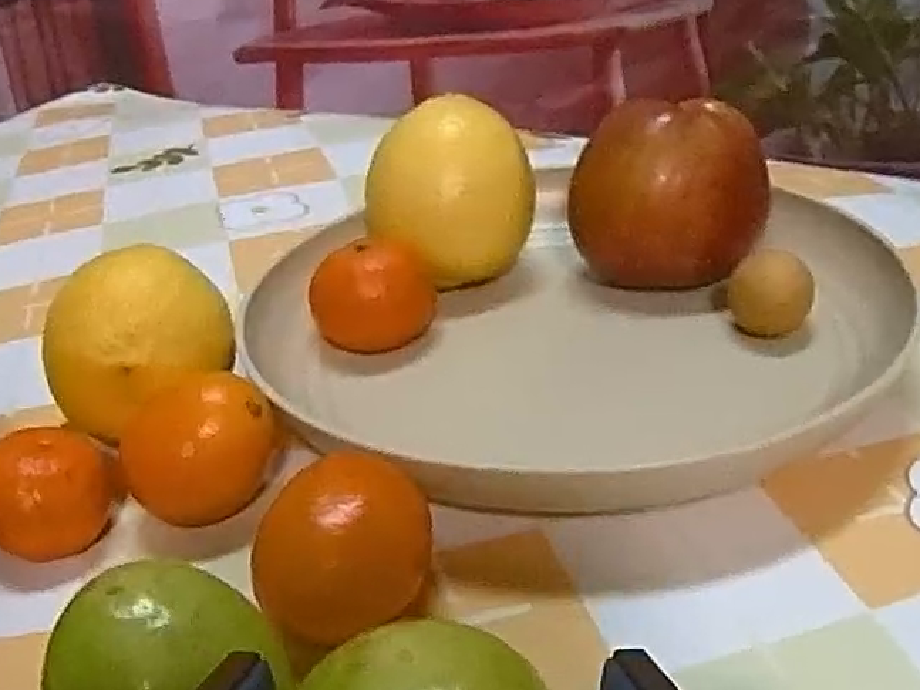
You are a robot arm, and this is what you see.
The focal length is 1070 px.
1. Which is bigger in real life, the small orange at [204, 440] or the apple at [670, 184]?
the apple
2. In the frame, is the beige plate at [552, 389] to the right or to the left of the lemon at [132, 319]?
right
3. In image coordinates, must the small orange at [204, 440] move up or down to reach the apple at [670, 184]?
up
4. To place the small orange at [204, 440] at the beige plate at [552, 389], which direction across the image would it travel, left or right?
right
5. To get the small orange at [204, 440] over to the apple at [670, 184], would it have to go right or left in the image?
right
